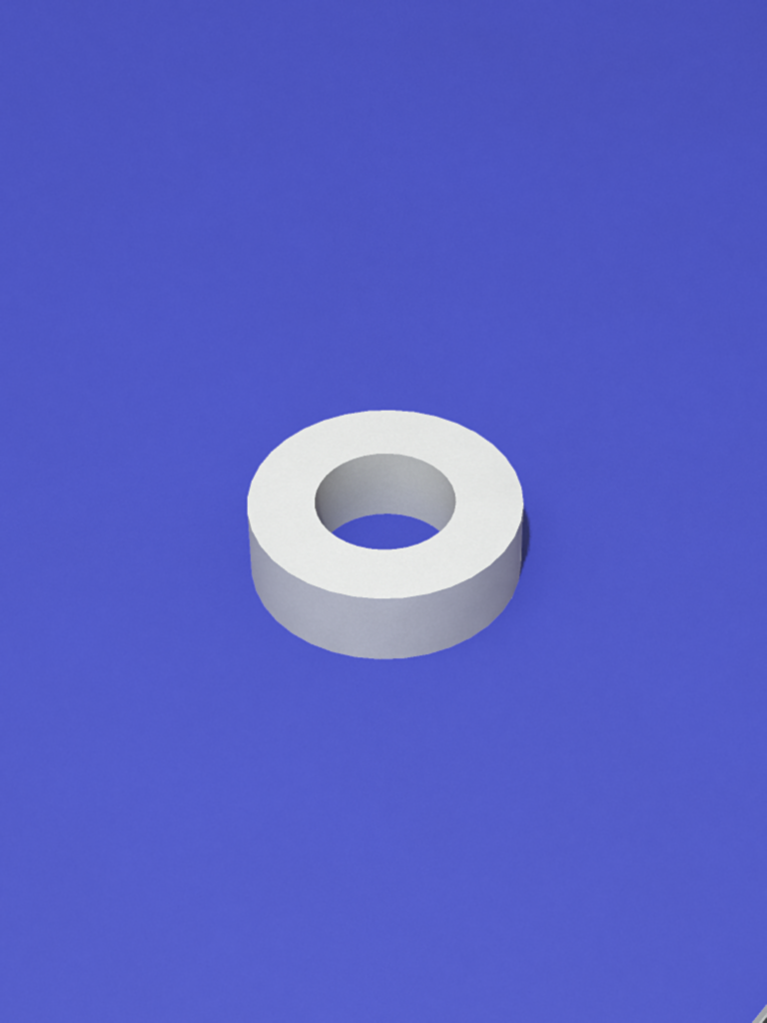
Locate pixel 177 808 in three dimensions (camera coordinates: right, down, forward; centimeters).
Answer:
(-4.3, 6.2, 51.5)

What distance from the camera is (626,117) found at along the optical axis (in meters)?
0.70

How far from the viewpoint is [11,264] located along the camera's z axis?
652 mm

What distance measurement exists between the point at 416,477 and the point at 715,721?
0.09 m

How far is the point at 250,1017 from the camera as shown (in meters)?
0.48

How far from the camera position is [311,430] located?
574mm

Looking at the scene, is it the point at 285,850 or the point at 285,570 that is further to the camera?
the point at 285,570

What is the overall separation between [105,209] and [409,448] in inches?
5.76

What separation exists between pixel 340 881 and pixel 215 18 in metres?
0.33

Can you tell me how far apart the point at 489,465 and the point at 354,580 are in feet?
0.16

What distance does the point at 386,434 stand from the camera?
0.57 m

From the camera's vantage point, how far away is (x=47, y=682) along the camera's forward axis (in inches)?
21.34

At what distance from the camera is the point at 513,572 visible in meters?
0.56

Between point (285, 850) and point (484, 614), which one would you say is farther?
point (484, 614)

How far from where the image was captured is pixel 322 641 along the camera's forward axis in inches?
21.55

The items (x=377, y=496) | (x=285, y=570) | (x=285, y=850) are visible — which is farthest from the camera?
(x=377, y=496)

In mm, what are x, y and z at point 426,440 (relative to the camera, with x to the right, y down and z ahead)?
(10, -17, 571)

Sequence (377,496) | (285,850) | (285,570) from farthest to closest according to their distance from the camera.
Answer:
(377,496), (285,570), (285,850)

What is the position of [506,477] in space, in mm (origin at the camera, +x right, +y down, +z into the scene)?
(28, -8, 561)

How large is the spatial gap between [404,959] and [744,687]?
0.10 meters

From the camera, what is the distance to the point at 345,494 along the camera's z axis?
1.876 ft

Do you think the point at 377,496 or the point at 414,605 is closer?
the point at 414,605

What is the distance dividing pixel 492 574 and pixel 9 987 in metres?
0.14
